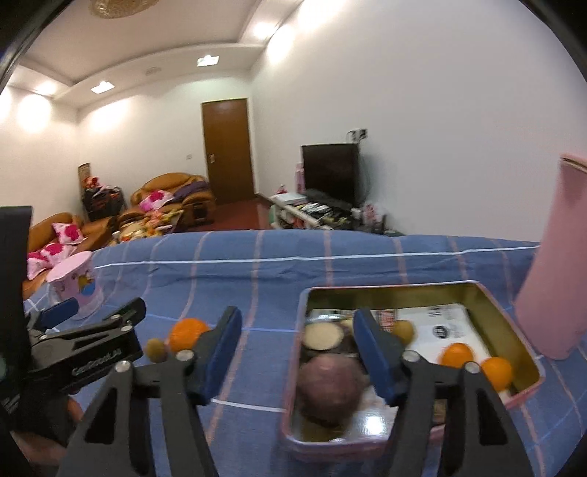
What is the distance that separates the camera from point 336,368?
5.04 inches

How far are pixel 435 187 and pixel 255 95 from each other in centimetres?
377.8

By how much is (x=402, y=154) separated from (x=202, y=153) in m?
3.669

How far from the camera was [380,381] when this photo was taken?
0.073 m

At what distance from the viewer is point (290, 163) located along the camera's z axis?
2.681 metres

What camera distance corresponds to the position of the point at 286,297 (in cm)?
25.6

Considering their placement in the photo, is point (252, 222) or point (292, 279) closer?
point (292, 279)

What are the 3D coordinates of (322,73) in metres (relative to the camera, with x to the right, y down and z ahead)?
(0.241, -1.648, 1.572)

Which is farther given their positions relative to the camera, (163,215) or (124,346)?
(163,215)

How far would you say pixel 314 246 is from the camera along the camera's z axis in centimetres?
28.0

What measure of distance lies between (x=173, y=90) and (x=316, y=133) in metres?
3.234

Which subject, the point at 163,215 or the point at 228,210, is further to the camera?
the point at 228,210

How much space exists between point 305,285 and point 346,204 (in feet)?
4.557

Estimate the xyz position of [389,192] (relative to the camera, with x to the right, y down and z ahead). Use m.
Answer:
(0.609, -0.391, 1.341)

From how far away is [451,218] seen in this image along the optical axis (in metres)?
0.963

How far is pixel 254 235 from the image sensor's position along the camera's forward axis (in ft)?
0.999

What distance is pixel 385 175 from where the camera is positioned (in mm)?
1338
